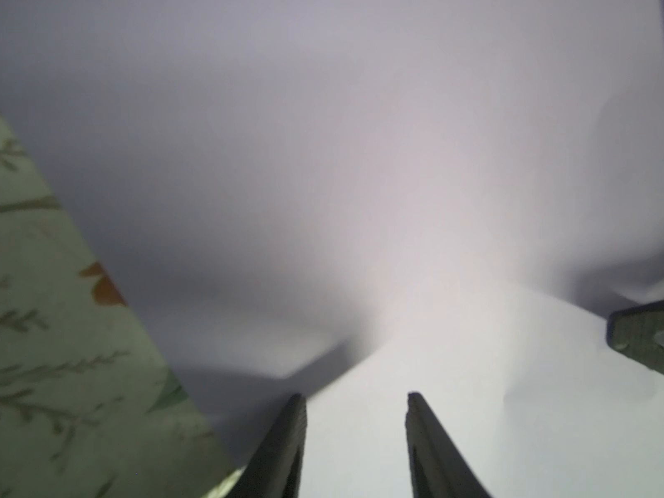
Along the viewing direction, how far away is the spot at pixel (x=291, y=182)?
Somewhere near 8.5 cm.

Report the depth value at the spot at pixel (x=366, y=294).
Roughly 10.1 cm.

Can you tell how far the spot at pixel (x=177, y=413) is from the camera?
Roughly 8.1 cm from the viewpoint.

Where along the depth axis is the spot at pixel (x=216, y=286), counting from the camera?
Around 8.1 cm.

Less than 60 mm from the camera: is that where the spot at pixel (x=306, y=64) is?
No

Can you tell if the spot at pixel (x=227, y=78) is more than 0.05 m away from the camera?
Yes

